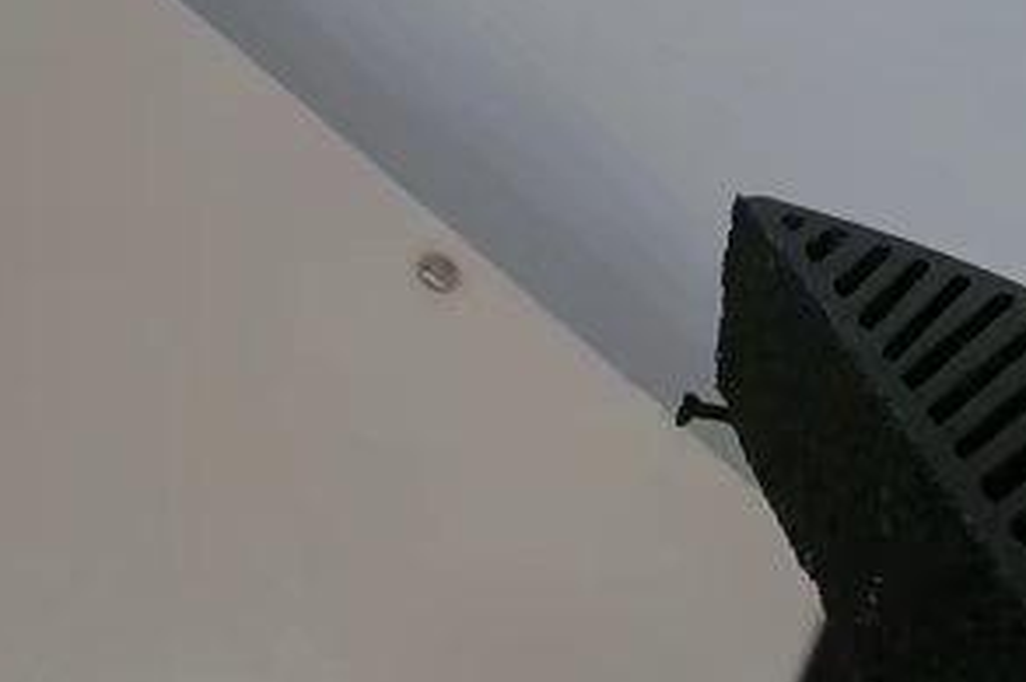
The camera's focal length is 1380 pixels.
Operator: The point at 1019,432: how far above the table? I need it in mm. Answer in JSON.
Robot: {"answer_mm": 282}
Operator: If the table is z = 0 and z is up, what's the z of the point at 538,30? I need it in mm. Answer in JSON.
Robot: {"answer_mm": 51}
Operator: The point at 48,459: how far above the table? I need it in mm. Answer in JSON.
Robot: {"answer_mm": 0}
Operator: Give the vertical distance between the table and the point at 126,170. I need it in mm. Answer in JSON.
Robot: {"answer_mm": 0}
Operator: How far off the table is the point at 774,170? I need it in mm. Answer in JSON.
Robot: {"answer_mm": 68}
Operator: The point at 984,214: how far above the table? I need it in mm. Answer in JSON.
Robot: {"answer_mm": 103}
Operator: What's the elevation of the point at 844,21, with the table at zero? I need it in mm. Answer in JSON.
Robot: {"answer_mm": 121}
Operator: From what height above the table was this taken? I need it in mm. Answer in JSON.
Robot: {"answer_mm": 339}
